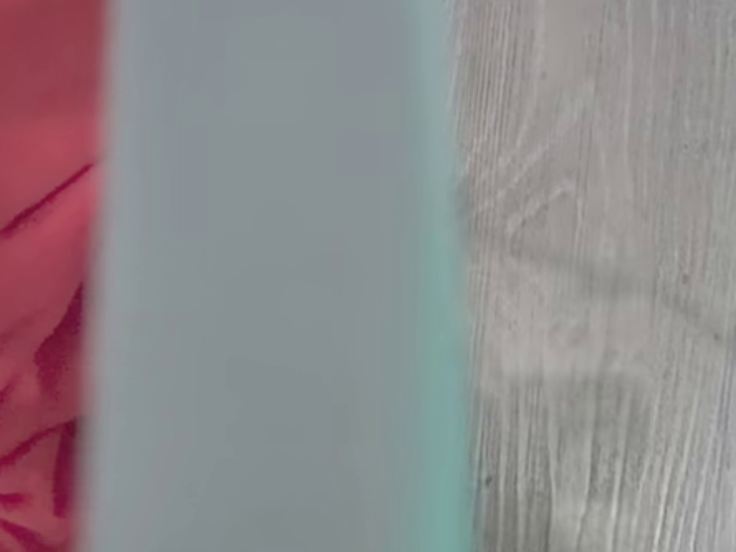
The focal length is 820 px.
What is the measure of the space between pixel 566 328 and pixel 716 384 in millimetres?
58

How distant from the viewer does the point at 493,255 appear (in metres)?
0.331

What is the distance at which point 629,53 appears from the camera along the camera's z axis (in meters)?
0.339

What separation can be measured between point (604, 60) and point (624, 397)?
0.428ft

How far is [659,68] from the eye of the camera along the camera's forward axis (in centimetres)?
34.0

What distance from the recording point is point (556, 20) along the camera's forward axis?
339 mm

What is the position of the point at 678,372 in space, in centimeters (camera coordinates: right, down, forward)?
(11.4, 3.7, 33.0)

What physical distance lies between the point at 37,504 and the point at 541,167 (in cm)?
24.9

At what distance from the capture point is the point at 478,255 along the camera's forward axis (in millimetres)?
331

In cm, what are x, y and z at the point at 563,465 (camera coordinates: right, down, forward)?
(7.2, 7.2, 32.5)

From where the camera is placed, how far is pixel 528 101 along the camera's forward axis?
336mm

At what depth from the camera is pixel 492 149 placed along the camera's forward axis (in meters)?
0.334

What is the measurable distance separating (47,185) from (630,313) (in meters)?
0.265

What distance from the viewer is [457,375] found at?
32.4cm

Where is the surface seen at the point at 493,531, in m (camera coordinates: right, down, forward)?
(0.046, 0.097, 0.321)

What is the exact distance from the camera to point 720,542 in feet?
1.066
